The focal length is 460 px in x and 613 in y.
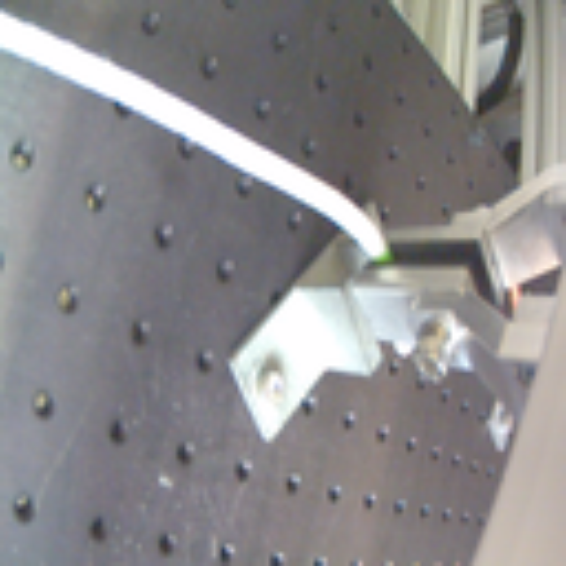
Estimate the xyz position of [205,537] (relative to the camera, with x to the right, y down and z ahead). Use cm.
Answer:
(-2.6, 6.8, 15.3)

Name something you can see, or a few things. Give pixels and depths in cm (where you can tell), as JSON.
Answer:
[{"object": "cable", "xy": [223, 143]}, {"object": "fixture", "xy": [333, 333], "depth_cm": 17.2}]

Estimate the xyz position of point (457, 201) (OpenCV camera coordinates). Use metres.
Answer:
(0.104, -0.035, 0.256)

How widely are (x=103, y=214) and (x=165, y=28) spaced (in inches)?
2.10

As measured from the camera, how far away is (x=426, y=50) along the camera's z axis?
0.242 meters

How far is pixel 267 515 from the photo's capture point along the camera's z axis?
0.557 ft

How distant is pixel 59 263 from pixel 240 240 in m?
0.064

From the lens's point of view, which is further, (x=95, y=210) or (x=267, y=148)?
(x=267, y=148)

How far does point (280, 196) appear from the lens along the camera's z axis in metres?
0.176

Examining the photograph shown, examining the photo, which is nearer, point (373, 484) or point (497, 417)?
point (373, 484)

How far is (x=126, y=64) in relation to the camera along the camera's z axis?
0.138 meters

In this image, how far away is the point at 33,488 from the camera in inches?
4.67

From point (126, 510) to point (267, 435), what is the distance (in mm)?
56

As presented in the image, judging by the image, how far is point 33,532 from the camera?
0.118 m

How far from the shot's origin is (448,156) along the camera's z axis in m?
0.255

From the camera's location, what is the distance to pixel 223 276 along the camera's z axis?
16.4 centimetres

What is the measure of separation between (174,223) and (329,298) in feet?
0.188

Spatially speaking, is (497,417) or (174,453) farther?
(497,417)
